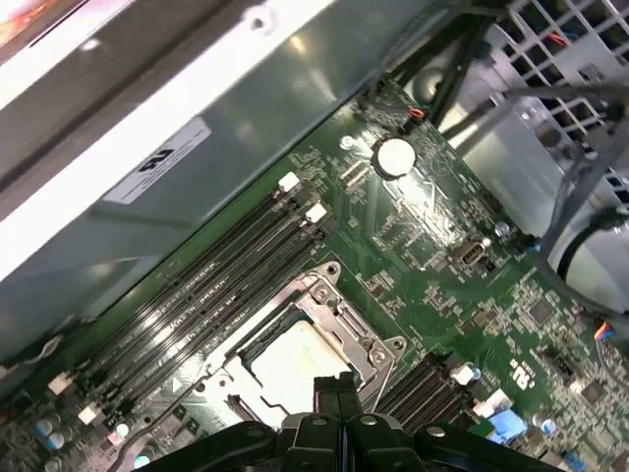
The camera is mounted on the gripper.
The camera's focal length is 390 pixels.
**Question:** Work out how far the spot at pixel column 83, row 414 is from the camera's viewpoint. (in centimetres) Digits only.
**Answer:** 18.3

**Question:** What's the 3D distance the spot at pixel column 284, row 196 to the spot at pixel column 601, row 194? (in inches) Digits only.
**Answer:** 7.7

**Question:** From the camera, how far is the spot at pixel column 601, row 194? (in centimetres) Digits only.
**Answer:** 23.7

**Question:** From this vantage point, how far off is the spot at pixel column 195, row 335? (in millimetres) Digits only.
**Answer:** 205

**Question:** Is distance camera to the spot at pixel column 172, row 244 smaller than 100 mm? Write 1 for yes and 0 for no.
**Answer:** 0

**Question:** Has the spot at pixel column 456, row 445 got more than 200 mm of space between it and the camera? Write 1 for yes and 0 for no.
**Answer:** 0

